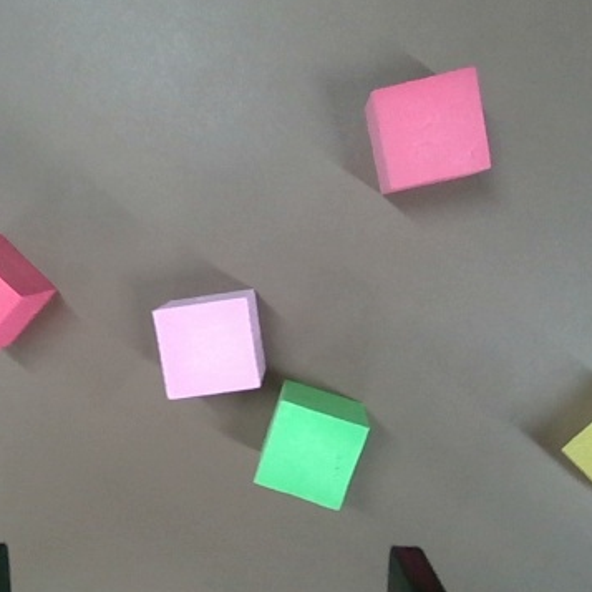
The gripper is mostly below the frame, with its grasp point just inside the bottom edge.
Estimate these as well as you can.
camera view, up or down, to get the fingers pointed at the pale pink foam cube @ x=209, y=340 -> Up
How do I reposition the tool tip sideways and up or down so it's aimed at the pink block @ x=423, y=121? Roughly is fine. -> 12 cm to the right, 17 cm up
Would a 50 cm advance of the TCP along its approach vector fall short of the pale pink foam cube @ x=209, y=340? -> No
